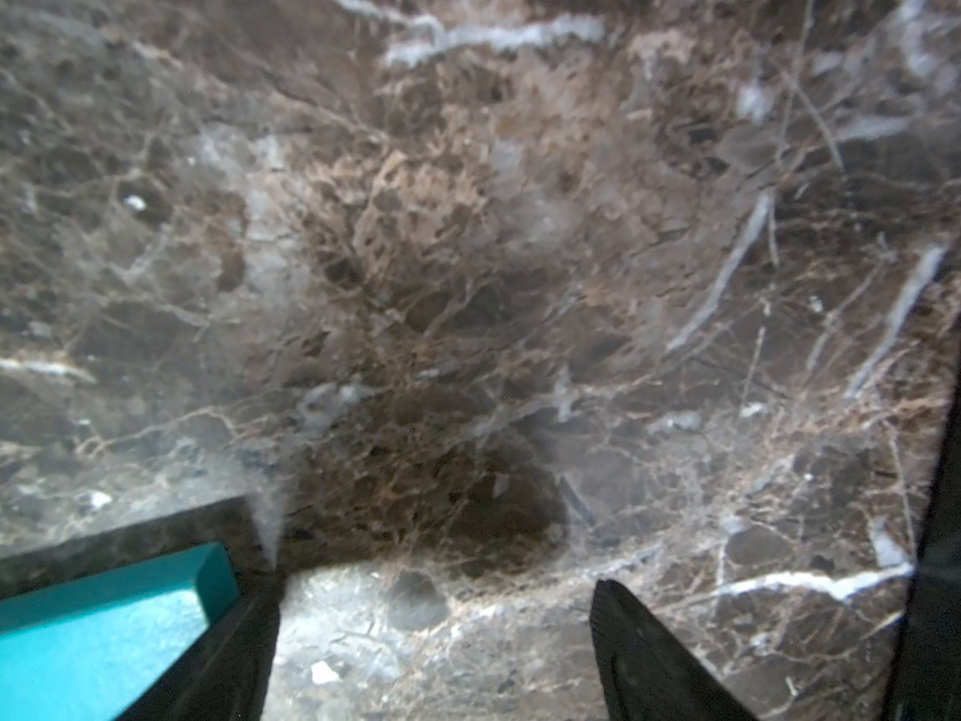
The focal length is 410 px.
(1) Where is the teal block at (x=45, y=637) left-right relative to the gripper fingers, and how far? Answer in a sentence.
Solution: The sideways correction needed to align the end effector with the teal block at (x=45, y=637) is 0.078 m to the left.
